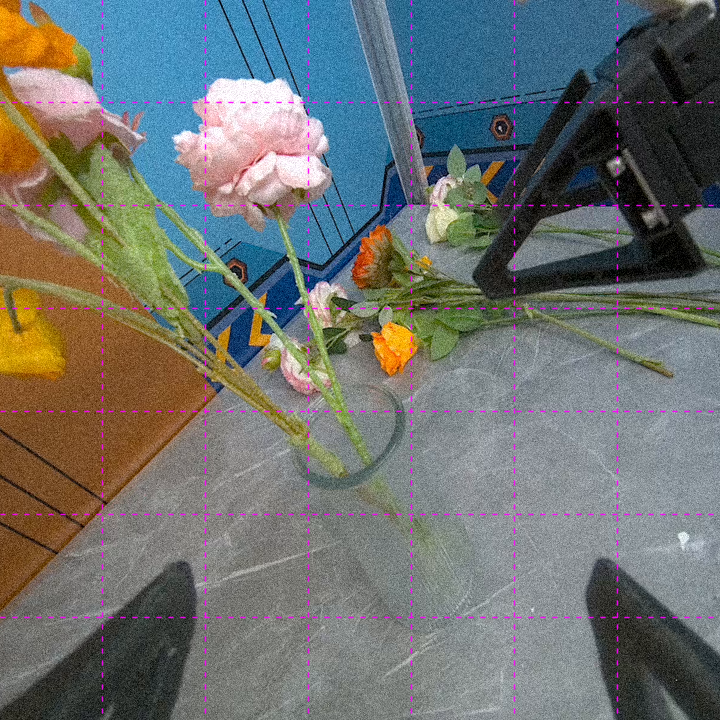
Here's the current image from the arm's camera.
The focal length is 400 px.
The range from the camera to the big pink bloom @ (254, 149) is 19.5 cm.
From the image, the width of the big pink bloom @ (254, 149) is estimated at 6.7 cm.
